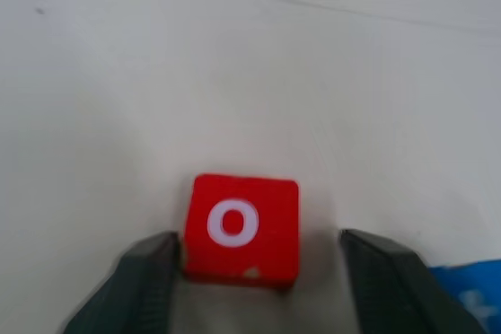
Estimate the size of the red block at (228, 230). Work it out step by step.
Real span ≈ 3.1 cm
Endpoints: (185, 227), (298, 235)
Apparent span = √((298 − 185)² + (235 − 227)²) = 113 px
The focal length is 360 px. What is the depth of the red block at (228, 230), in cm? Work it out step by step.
Distance = focal length × real span / apparent span = 360 × 3.1 / 113 = 9.9 cm
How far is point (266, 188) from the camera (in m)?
0.102
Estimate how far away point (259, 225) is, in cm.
9.7
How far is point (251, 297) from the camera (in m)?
0.100
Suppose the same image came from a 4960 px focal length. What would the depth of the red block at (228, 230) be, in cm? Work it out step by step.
Distance = focal length × real span / apparent span = 4960 × 3.1 / 113 = 136.1 cm
